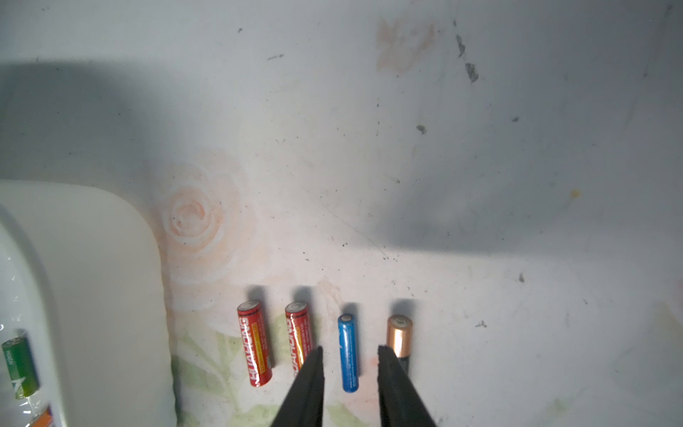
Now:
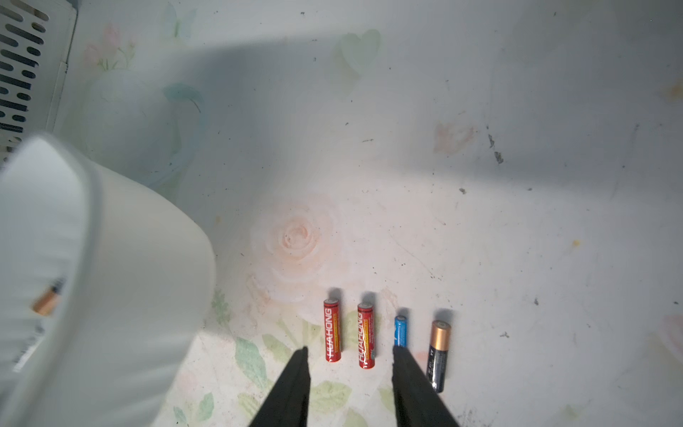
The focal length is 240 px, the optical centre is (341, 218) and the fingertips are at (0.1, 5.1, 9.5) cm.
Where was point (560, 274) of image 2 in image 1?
[553, 239]
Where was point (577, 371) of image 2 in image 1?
[569, 359]
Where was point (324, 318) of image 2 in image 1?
[240, 330]
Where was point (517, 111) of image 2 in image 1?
out of view
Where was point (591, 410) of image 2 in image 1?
[582, 401]
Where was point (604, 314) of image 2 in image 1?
[604, 286]
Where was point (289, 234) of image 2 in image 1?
[177, 215]
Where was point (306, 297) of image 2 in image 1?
[217, 302]
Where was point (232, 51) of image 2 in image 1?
out of view
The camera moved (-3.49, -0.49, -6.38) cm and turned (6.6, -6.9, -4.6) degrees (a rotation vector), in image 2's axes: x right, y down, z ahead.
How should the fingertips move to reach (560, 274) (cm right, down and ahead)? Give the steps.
Match in image 1: (553, 239)
Lens distortion: small
Without the rotation = (553, 239) rotated by (-6.6, 6.9, 4.6) degrees = (613, 293)
Disparity in x = 613 - 560 = 53 px
Pixels from centre = 613 - 341 = 272 px
Depth = (focal length · move right - pixels from centre · move ahead) / disparity = (240 · (-3.49) - 272 · (-6.38)) / 53 = (-837.6 - (-1735.36)) / 53 = 897.76 / 53 = 16.9 cm
Right of the camera ≈ 15.5 cm
Down from the camera ≈ 3.7 cm
From the fingertips = (right, down, depth) - fingertips = (15.5, 3.7, 16.9) - (0.1, 5.1, 9.5) = (15.4, -1.4, 7.4) cm
Between the fingers? no
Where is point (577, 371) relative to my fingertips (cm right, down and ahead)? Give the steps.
Match in image 1: (569, 359)
Lens distortion: small
Without the rotation = (569, 359) rotated by (-6.6, 6.9, 4.6) degrees = (641, 448)
Disparity in y = 448 - 371 = 77 px
Pixels from centre = 448 - 218 = 230 px
Depth = (focal length · move down - pixels from centre · move ahead) / disparity = (240 · (-0.49) - 230 · (-6.38)) / 77 = (-117.6 - (-1467.4)) / 77 = 1349.8 / 77 = 17.5 cm
Right of the camera ≈ 17.3 cm
Down from the camera ≈ 10.5 cm
From the fingertips = (right, down, depth) - fingertips = (17.3, 10.5, 17.5) - (0.1, 5.1, 9.5) = (17.2, 5.4, 8.0) cm
Between the fingers? no
